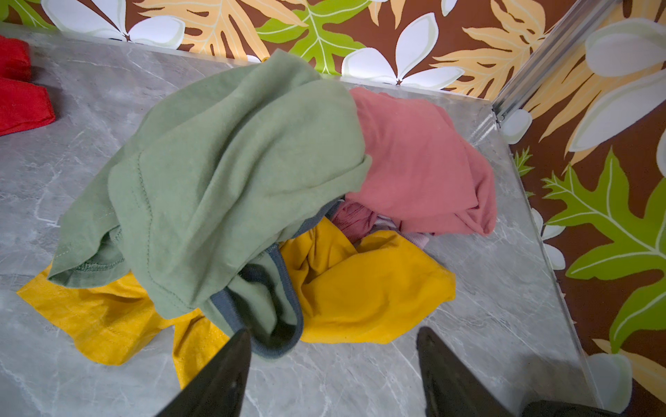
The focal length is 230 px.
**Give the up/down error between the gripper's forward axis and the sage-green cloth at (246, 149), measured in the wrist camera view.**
0.051m up.

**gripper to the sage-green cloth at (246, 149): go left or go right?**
Left.

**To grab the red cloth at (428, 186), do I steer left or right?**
Right.

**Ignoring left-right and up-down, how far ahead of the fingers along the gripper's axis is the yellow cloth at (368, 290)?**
About 0.095m.

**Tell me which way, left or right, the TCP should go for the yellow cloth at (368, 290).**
Right.

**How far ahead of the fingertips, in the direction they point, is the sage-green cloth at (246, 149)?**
About 0.089m.

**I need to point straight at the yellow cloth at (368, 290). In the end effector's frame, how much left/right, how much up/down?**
0.035m right / 0.070m down.

